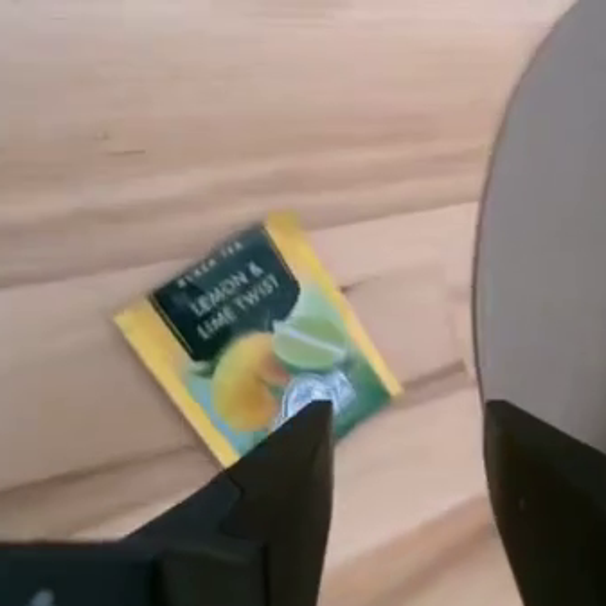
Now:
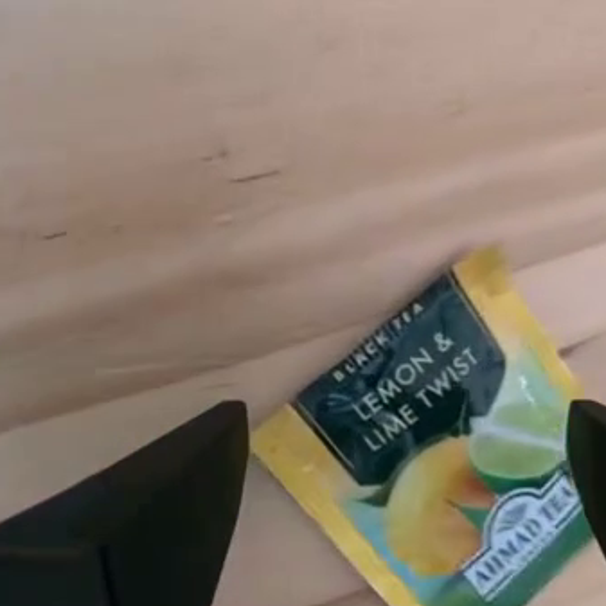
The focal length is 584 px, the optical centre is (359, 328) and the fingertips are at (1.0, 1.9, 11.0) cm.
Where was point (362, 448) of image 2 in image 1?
[196, 334]
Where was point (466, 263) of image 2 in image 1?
[273, 221]
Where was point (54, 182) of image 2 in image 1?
out of view
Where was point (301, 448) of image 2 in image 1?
[152, 331]
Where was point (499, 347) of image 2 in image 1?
[294, 278]
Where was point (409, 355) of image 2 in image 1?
[230, 274]
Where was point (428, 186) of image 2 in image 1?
[245, 171]
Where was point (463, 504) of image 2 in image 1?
[268, 381]
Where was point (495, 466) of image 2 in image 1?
[291, 356]
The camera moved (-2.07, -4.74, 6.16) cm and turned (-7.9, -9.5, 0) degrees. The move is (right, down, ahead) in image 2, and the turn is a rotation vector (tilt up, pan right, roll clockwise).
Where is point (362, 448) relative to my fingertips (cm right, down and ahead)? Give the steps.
Same point in image 1: (196, 334)
Lens distortion: small
With the camera's turn undone = (196, 334) rotated by (7.9, 9.5, 0) degrees = (296, 254)
Parallax in y = 254 - 448 = -194 px
Pixels from centre = 254 - 328 = -74 px
Depth = (focal length × move down - pixels from centre × move ahead) / parallax = (584 × (-4.74) - (-74) × 6.16) / (-194) = (-2768.16 - (-455.84)) / (-194) = -2312.32 / (-194) = 11.9 cm
Right of the camera = (x - centre x) × depth / focal length = (362 - 359) × 11.9 / 584 = 0.1 cm
Down from the camera = (y - centre y) × depth / focal length = (448 - 328) × 11.9 / 584 = 2.4 cm
Offset = (right, down, depth) - fingertips = (0.1, 2.4, 11.9) - (1.0, 1.9, 11.0) = (-0.9, 0.5, 0.9) cm
Between the fingers? maybe
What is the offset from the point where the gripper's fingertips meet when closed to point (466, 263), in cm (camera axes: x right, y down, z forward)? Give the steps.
Same point in image 1: (273, 221)
Lens distortion: small
With the camera's turn undone = (273, 221) rotated by (7.9, 9.5, 0) degrees = (369, 137)
Parallax in y = 137 - 263 = -126 px
Pixels from centre = 137 - 328 = -191 px
Depth = (focal length × move down - pixels from centre × move ahead) / parallax = (584 × (-4.74) - (-191) × 6.16) / (-126) = (-2768.16 - (-1176.56)) / (-126) = -1591.6 / (-126) = 12.6 cm
Right of the camera = (x - centre x) × depth / focal length = (466 - 359) × 12.6 / 584 = 2.3 cm
Down from the camera = (y - centre y) × depth / focal length = (263 - 328) × 12.6 / 584 = -1.4 cm
Offset = (right, down, depth) - fingertips = (2.3, -1.4, 12.6) - (1.0, 1.9, 11.0) = (1.3, -3.3, 1.6) cm
Between the fingers? no
